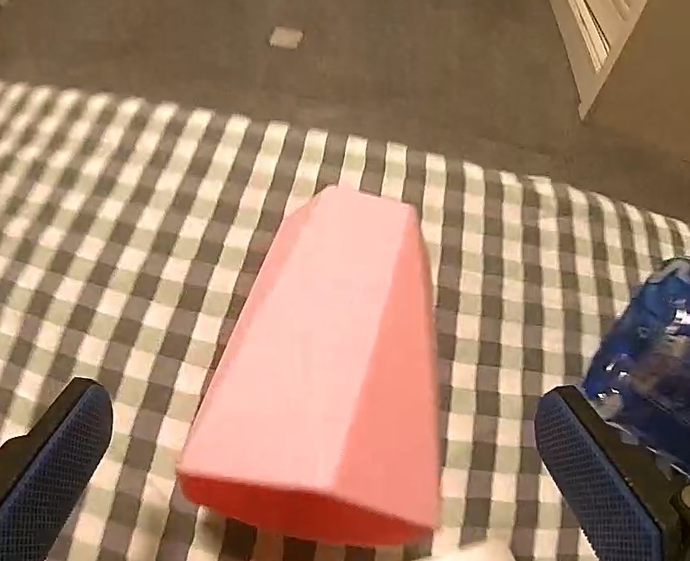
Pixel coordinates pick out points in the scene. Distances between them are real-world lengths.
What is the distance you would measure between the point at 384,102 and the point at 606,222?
0.883 meters

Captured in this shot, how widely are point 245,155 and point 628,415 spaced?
185mm

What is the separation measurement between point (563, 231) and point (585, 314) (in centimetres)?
4.3

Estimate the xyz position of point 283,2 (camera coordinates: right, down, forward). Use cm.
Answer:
(-16.0, -73.6, 120.5)

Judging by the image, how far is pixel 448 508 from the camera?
0.514 feet

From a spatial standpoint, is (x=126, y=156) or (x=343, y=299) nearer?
(x=343, y=299)

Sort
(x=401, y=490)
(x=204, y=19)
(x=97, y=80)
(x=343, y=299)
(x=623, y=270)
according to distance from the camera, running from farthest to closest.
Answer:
(x=204, y=19), (x=97, y=80), (x=623, y=270), (x=343, y=299), (x=401, y=490)

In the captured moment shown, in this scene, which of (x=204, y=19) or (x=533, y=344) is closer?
(x=533, y=344)

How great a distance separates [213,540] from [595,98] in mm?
1197

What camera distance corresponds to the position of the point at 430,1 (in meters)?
1.312

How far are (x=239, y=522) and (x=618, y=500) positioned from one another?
113 millimetres

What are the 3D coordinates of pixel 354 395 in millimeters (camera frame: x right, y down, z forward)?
(2, 25, 109)

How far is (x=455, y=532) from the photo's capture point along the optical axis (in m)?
0.153

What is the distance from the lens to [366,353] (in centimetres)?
11.7

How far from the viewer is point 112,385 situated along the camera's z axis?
6.28 inches

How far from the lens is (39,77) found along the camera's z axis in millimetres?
950

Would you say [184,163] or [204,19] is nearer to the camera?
[184,163]

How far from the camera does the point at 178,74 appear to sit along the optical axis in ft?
3.279

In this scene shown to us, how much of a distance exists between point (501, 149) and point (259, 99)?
51.7cm

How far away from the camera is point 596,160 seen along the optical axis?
104.8cm

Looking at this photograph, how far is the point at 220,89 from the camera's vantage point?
3.259ft

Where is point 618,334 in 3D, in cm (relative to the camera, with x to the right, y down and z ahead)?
(10.5, 2.2, 17.5)

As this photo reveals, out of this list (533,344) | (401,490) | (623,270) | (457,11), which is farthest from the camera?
(457,11)
